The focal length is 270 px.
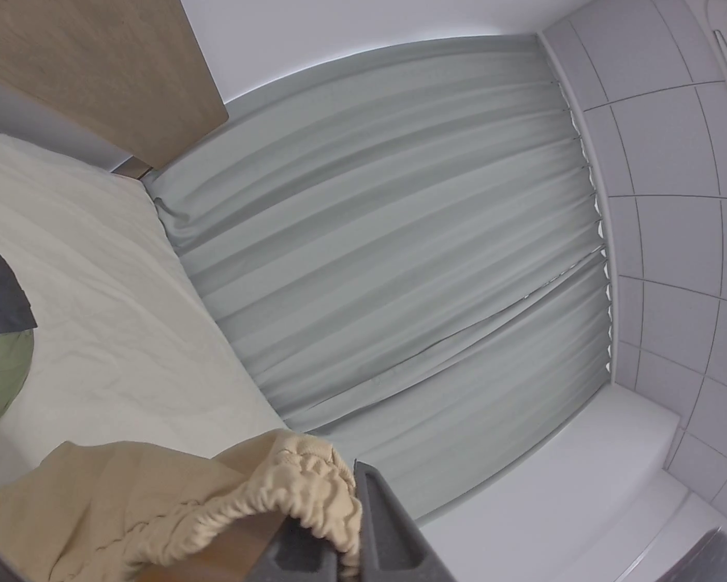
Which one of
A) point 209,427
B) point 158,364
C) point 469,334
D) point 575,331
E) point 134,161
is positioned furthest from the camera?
point 575,331

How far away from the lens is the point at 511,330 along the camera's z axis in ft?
4.890

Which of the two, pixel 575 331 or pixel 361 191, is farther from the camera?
pixel 575 331

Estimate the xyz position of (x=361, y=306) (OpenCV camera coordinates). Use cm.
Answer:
(-1.1, 7.1, 128.7)

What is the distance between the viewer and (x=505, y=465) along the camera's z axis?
167.2cm

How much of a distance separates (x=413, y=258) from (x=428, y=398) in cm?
78.6

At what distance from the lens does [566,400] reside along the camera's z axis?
5.834 ft

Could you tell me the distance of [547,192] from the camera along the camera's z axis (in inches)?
56.92

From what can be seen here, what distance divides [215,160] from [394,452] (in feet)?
5.814

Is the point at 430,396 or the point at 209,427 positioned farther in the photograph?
the point at 430,396

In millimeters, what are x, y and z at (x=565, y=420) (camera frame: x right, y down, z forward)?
(1752, 1026, 1819)

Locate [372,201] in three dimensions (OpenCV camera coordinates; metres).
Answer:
(0.042, -0.410, 1.216)

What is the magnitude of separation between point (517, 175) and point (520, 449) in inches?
74.79

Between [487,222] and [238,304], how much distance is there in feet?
4.338

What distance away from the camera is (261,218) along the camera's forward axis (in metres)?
1.111

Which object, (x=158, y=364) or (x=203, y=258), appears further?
(x=203, y=258)

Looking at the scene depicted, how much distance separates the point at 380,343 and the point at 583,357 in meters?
1.737

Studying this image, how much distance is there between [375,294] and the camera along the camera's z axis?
1.295 metres

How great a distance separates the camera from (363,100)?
1.100 m

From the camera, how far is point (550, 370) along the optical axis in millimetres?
1658

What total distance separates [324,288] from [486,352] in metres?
0.999

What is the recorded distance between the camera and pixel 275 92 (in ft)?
3.254

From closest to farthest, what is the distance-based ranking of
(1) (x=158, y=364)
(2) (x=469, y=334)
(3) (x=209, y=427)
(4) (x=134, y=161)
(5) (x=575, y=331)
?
(1) (x=158, y=364), (3) (x=209, y=427), (4) (x=134, y=161), (2) (x=469, y=334), (5) (x=575, y=331)
